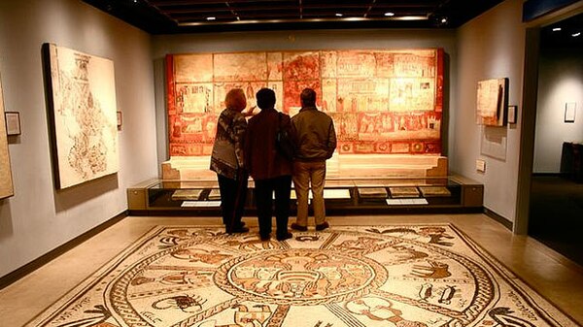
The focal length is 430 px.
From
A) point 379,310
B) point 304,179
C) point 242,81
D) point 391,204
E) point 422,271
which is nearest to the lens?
point 379,310

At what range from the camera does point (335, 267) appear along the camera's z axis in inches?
155

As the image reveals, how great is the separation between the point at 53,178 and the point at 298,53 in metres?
4.05

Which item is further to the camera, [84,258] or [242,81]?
[242,81]

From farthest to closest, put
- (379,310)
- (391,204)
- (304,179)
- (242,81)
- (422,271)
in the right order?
(242,81), (391,204), (304,179), (422,271), (379,310)

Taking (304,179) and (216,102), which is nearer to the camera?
(304,179)

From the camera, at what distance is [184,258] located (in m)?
4.24

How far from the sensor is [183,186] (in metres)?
6.20

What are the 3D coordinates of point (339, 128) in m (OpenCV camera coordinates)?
(0.78, -0.57, 7.01)

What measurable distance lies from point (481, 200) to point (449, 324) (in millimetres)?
3465

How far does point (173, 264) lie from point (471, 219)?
376 cm

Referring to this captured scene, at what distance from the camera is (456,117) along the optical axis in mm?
7047

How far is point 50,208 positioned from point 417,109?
531 cm

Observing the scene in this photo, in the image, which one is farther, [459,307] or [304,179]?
[304,179]

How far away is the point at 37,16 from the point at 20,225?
196 cm

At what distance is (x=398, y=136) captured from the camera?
22.9 feet

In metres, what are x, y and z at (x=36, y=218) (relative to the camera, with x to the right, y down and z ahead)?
(-2.36, 0.51, 4.01)

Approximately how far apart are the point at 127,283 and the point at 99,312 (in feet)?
1.75

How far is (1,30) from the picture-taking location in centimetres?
360

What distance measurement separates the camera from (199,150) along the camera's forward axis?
716cm

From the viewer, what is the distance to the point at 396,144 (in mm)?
7008

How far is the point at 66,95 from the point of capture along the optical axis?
4.48m

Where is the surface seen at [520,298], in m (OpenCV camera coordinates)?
(1.71, 1.01, 3.23)
